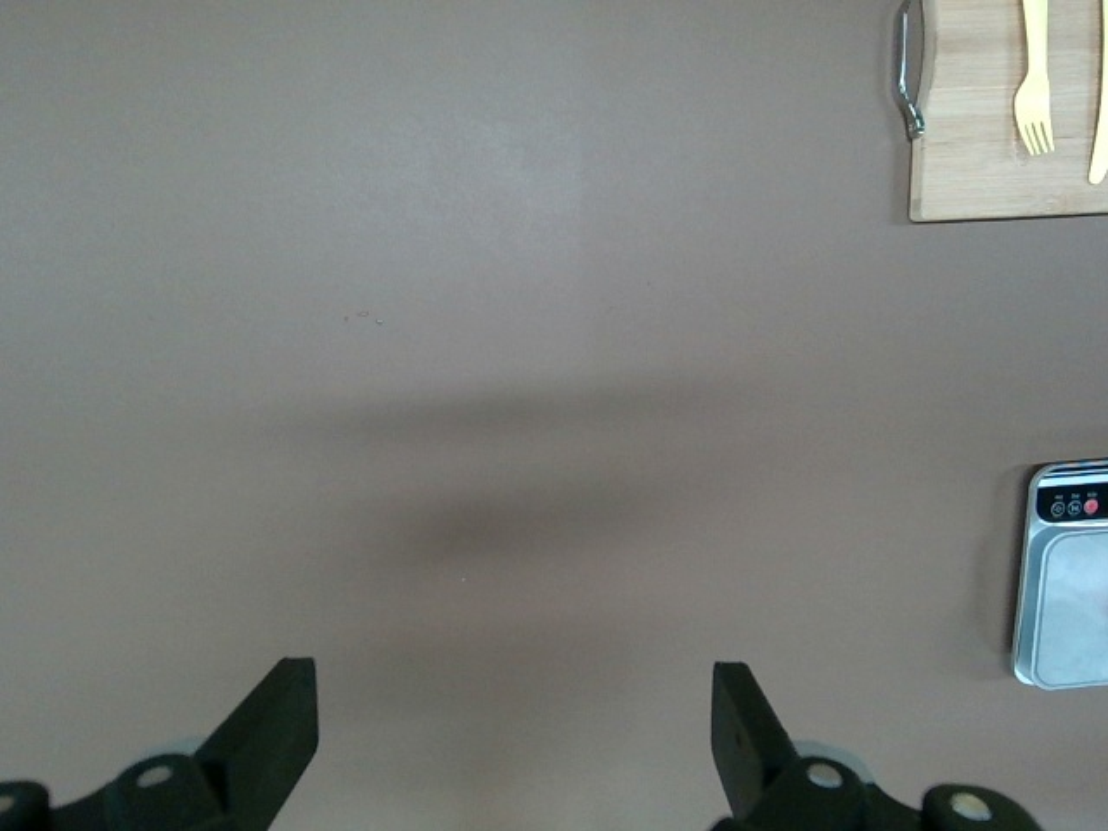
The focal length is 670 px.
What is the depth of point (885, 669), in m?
0.595
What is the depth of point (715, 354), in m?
0.520
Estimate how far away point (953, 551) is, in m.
0.574
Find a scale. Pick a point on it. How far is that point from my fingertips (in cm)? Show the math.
Where the fingertips would meet: at (517, 676), depth ≈ 16.4 cm
Scale: at (1060, 648), depth ≈ 56.5 cm
Forward = object depth - fingertip depth = 56.5 - 16.4 = 40.1 cm
Right of the fingertips ≈ 43.6 cm
Down from the fingertips ≈ 12.9 cm
Straight-line distance = sqrt(forward^2 + right^2 + down^2) = sqrt(40.1^2 + 43.6^2 + 12.9^2) = 60.6 cm
